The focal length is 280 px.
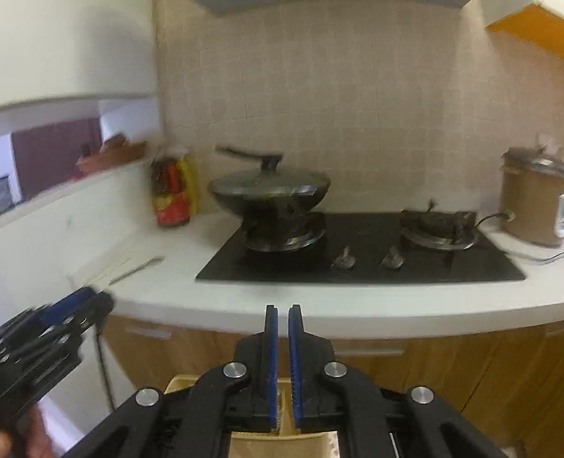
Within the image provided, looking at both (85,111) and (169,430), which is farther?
(85,111)

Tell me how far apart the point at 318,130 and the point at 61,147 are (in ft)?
4.237

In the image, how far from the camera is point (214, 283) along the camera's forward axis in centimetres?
55.5

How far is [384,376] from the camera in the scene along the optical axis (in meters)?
0.474

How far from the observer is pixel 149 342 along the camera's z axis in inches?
22.89

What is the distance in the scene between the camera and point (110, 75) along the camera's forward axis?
2.161 ft

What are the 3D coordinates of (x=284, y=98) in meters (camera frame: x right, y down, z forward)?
(0.009, -0.439, 0.868)

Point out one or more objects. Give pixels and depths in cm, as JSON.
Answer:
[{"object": "caddy", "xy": [276, 452], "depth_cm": 22.8}]

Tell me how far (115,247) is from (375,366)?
0.758 metres

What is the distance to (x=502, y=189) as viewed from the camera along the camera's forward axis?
0.636 metres

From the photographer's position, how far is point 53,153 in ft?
3.614

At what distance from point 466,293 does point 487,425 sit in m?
0.544

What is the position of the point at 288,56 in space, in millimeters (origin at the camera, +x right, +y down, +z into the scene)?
(22, -581, 808)

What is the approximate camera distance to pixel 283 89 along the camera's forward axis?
857 millimetres

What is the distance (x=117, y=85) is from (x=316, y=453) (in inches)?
40.37

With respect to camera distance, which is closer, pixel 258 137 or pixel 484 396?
pixel 484 396

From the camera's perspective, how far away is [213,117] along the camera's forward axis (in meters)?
0.934

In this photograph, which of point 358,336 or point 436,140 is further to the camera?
point 436,140
